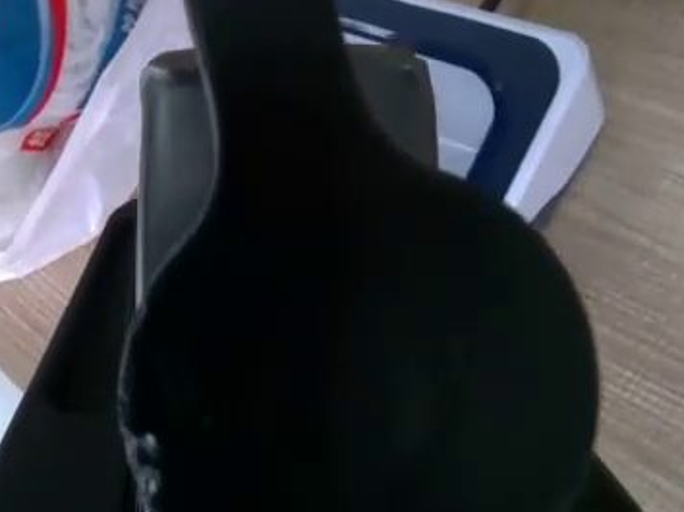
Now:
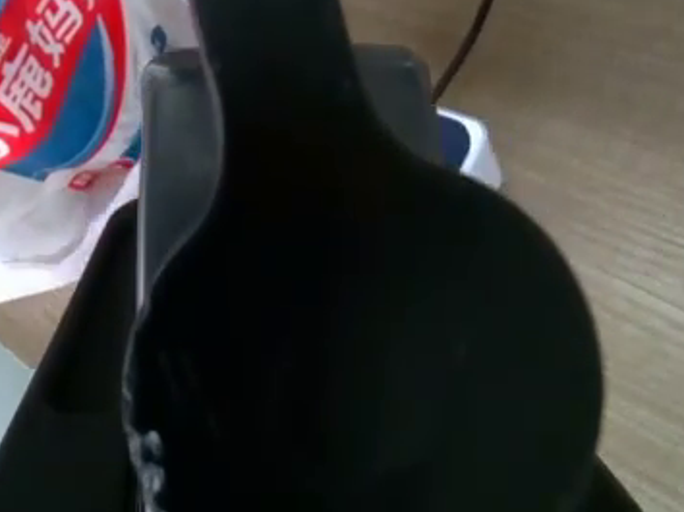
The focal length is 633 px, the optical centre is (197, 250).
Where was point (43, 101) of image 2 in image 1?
out of view
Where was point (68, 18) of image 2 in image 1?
out of view
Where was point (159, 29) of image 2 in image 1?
out of view
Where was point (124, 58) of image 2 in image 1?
out of view
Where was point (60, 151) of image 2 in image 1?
out of view
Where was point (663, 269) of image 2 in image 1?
out of view
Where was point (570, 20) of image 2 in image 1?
out of view
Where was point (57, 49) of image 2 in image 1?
out of view
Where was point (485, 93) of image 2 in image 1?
out of view
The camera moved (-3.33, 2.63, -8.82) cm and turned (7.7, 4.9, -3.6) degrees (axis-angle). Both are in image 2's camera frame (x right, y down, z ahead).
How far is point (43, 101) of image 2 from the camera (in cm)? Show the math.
Match in image 1: out of view, so can't triangulate
Depth by eye ≈ 34.1 cm
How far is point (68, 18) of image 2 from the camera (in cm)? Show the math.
Match in image 1: out of view, so can't triangulate
Depth by eye ≈ 33.5 cm
